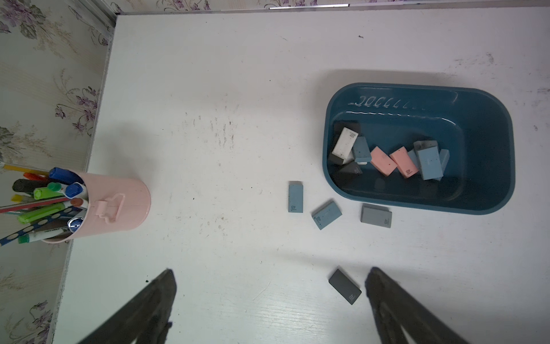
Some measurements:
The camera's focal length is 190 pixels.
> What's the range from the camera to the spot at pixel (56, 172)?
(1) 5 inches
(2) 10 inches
2
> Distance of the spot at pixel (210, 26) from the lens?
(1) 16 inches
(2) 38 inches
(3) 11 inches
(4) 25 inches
1
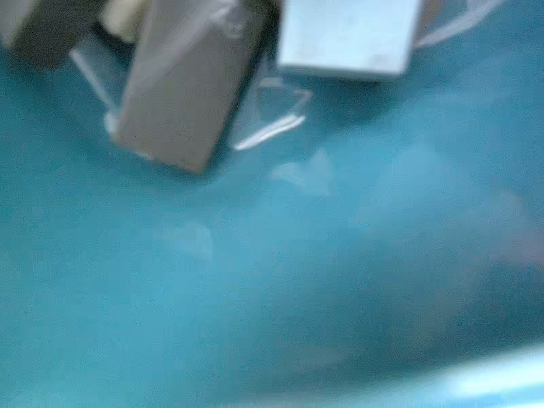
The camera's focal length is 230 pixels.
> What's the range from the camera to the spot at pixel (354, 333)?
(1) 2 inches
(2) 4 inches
1
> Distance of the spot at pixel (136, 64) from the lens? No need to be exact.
2 inches.
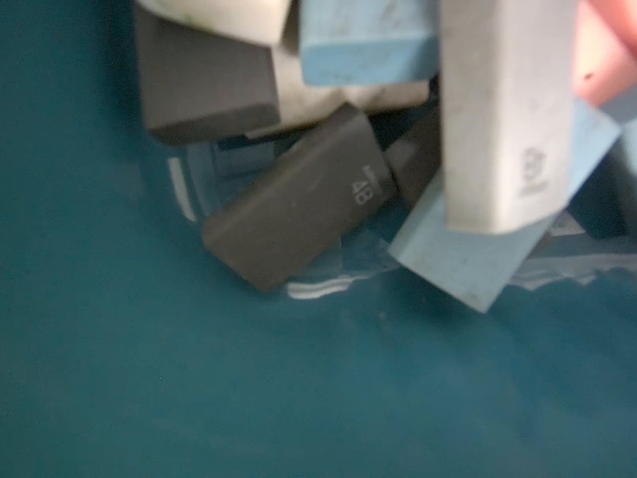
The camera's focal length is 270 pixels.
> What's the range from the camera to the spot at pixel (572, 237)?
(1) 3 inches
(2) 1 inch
1
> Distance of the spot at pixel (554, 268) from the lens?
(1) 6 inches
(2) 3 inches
2
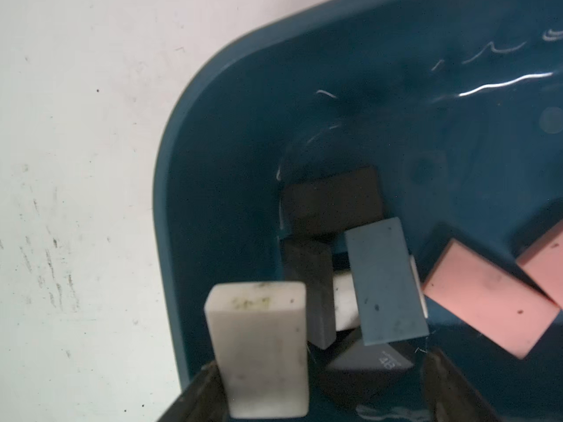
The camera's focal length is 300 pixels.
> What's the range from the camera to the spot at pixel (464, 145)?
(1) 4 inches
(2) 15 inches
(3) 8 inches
1
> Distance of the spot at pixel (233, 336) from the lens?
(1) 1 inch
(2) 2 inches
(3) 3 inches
3
